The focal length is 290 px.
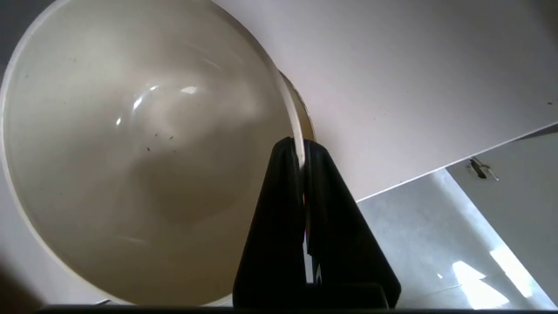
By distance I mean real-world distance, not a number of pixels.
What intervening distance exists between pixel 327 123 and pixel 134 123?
0.133m

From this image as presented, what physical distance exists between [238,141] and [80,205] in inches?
3.83

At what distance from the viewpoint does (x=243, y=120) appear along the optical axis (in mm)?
178

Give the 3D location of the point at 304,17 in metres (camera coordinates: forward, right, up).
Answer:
(0.228, 0.021, 0.110)

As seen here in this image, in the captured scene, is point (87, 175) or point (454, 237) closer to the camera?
point (87, 175)

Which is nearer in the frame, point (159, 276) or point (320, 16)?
point (159, 276)

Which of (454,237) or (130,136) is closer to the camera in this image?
(130,136)

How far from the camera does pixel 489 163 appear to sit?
325 mm

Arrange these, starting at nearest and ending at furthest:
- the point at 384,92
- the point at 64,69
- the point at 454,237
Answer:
the point at 64,69, the point at 384,92, the point at 454,237

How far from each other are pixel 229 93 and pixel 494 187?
34.3cm

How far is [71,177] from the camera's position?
0.537 ft

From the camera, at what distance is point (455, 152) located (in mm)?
191

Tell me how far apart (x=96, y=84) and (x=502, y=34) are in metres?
0.253

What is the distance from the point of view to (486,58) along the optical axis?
0.187m

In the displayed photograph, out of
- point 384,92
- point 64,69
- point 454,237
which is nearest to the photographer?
point 64,69

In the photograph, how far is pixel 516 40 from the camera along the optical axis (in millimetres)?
181

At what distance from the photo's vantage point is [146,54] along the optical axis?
0.165 meters

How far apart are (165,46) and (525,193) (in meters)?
0.348

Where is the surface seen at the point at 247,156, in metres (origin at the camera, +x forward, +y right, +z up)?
(0.180, -0.020, 0.000)

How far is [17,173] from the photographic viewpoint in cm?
14.6

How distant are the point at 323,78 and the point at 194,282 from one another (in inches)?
6.45

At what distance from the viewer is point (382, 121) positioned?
0.205 m

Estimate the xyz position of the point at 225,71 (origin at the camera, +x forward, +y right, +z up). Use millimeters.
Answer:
(169, -31, 50)
